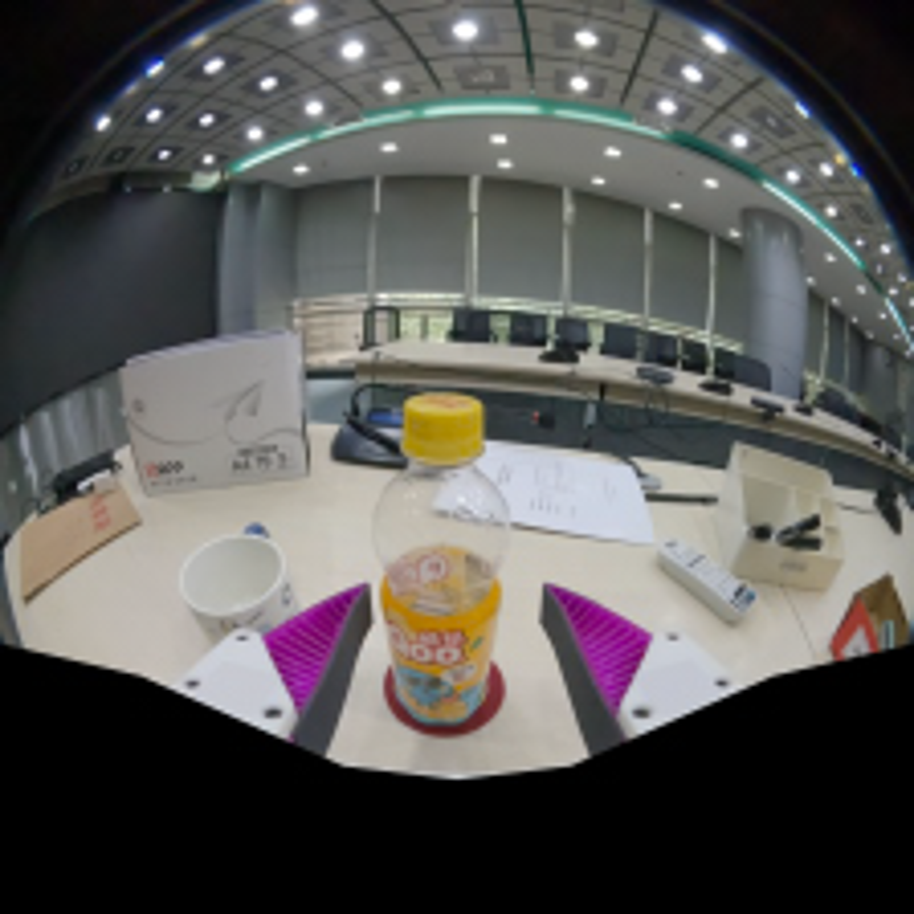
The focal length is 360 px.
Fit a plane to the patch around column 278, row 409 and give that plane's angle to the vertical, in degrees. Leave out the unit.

2

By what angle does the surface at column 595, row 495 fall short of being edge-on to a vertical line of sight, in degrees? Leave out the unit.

86

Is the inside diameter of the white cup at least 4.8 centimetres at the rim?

yes

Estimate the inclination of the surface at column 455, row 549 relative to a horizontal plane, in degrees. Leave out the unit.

69

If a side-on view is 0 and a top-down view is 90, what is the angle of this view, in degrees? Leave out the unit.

24

